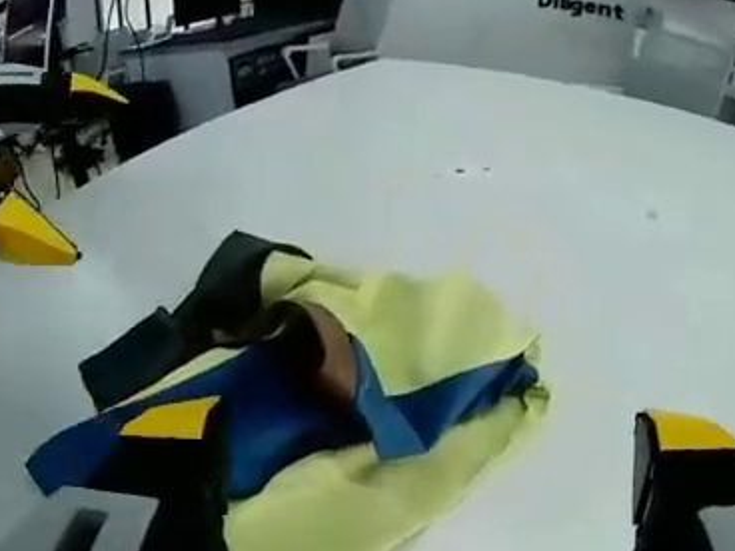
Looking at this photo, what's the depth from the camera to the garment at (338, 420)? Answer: 8.6 in
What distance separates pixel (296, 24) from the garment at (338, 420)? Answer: 97.9 in
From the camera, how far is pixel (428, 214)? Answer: 15.8 in
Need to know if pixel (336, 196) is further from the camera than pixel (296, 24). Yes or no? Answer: No
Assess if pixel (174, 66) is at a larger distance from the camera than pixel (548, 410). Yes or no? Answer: Yes
